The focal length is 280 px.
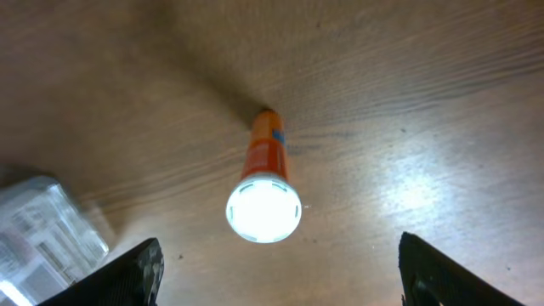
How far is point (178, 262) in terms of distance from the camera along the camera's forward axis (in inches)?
12.33

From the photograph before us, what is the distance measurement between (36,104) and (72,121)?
0.032m

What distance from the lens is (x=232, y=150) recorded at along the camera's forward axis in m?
0.261

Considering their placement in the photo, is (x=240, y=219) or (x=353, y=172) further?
(x=353, y=172)

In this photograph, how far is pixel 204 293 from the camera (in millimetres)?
332

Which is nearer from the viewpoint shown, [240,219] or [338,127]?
[240,219]

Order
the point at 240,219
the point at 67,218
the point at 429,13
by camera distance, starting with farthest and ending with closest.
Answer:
the point at 67,218, the point at 429,13, the point at 240,219

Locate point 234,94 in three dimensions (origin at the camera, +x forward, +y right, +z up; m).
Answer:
(0.241, -0.031, 0.050)

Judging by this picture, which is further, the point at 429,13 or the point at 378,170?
the point at 378,170

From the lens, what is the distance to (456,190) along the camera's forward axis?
0.906ft

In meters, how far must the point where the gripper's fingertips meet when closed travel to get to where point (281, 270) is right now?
0.245

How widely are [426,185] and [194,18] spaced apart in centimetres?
26.5

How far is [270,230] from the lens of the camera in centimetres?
12.9

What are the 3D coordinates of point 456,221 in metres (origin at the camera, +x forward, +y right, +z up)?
(0.290, 0.199, -0.074)

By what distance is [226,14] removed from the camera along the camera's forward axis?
21.7 cm

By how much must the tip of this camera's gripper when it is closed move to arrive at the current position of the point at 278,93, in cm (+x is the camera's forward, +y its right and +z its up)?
(14.6, 0.8, 8.6)

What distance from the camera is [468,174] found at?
0.885ft

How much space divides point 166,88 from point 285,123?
10.9cm

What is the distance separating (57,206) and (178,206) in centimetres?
10.9

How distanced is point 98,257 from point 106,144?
4.75 inches

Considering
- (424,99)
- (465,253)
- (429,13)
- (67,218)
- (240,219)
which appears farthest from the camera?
(465,253)

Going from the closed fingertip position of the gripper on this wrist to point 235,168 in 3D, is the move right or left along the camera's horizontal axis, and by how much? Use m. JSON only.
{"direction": "left", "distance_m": 0.033}

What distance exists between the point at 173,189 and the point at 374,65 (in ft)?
0.722

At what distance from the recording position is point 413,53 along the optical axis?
0.228m

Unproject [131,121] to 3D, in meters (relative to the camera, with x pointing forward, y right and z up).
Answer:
(0.251, -0.126, 0.027)

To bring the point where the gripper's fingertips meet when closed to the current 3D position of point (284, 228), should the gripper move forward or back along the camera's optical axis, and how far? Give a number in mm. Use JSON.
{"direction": "forward", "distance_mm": 33}

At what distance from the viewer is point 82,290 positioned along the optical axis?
0.216 feet
